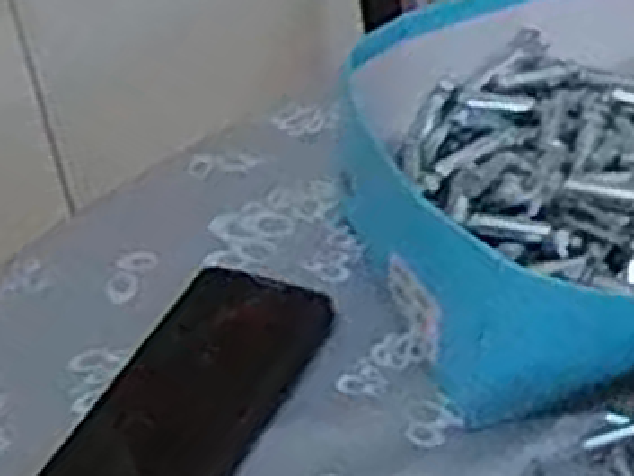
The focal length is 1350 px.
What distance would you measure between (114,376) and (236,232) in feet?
0.375

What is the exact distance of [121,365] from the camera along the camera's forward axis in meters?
0.668

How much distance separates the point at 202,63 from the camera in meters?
1.465

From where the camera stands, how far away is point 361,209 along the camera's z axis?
0.718m

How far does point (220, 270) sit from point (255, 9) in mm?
790

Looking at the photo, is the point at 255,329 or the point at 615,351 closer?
the point at 615,351

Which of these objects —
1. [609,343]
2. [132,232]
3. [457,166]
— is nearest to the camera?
[609,343]

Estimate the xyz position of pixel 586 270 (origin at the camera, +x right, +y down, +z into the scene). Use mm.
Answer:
(123, 15, 609)

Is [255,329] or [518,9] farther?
[518,9]

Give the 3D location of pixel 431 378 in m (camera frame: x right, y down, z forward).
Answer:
(0.054, 0.066, 0.637)

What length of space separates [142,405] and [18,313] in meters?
0.101

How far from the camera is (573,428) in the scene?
0.607 metres

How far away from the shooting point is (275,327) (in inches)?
26.65

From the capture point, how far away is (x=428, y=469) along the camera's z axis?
1.975 ft

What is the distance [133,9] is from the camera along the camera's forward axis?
4.616 ft

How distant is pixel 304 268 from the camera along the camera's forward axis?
0.713 metres

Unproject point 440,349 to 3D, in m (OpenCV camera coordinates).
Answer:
(0.058, 0.052, 0.631)

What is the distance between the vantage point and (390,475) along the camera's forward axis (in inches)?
23.65

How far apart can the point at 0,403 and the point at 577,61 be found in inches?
14.10

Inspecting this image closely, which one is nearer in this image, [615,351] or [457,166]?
[615,351]

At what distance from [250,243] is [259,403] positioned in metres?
0.116

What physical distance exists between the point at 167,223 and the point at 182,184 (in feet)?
0.125

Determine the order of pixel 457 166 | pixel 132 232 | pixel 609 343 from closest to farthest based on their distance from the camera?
pixel 609 343
pixel 457 166
pixel 132 232
